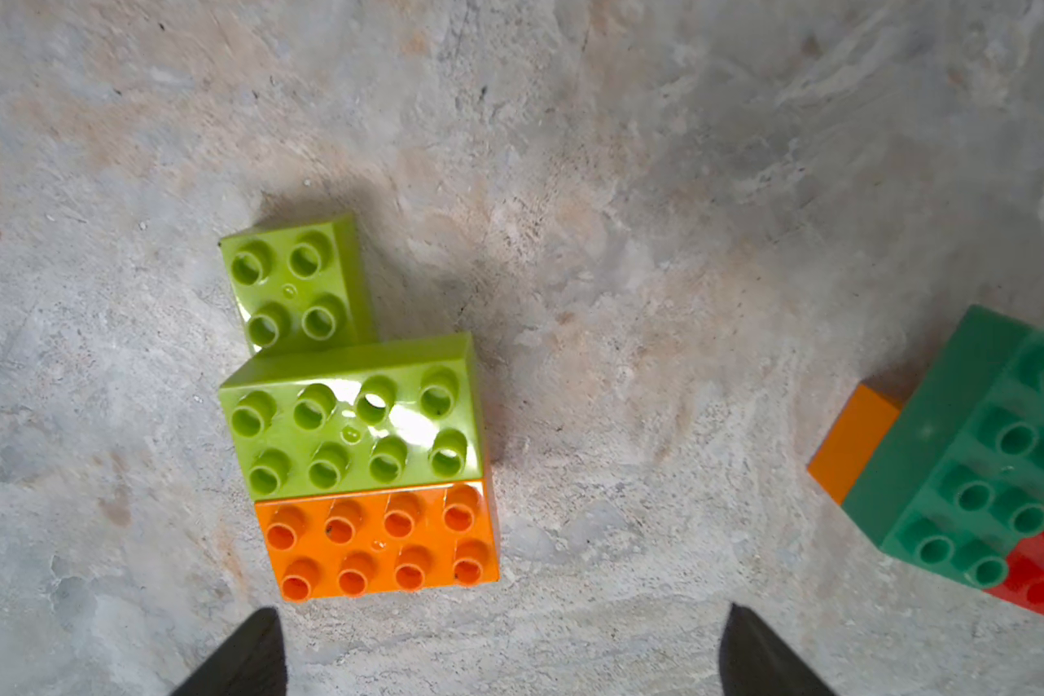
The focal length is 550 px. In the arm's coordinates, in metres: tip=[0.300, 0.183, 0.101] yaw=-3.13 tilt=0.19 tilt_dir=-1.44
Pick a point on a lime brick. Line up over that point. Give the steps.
Lime brick: pixel (363, 417)
Spot straight below the gripper: (506, 404)
Offset right in the picture ≈ -0.036 m
Offset up in the picture ≈ 0.014 m (measured parallel to the ground, though from here the point appears below the landing spot)
Picture right, in the arm's axes = (cos(yaw), sin(yaw)) = (cos(-3.13), sin(-3.13)) = (-1.000, -0.012)
Picture up, in the arm's axes = (-sin(yaw), cos(yaw)) = (0.012, -1.000)
Move = offset right * picture right + offset up * picture up = -0.036 * (-1.000, -0.012) + 0.014 * (0.012, -1.000) = (0.036, -0.014) m
Target = tip + move = (0.300, 0.183) + (0.036, -0.014) = (0.336, 0.169) m
Length of the move = sqrt(0.036^2 + (-0.014)^2) = 0.039 m
Already lined up (within 0.02 m)? 0.039 >= 0.02, so no
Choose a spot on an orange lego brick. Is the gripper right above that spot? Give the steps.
Orange lego brick: pixel (406, 539)
Spot straight below the gripper: (506, 404)
Offset right in the picture ≈ -0.026 m
Offset up in the picture ≈ -0.018 m
Picture right, in the arm's axes = (cos(yaw), sin(yaw)) = (cos(-3.13), sin(-3.13)) = (-1.000, -0.012)
Picture up, in the arm's axes = (-sin(yaw), cos(yaw)) = (0.012, -1.000)
Move = offset right * picture right + offset up * picture up = -0.026 * (-1.000, -0.012) + (-0.018) * (0.012, -1.000) = (0.026, 0.018) m
Target = tip + move = (0.300, 0.183) + (0.026, 0.018) = (0.326, 0.201) m
Length of the move = sqrt(0.026^2 + 0.018^2) = 0.032 m
Lined up (within 0.02 m)? 0.032 >= 0.02, so no
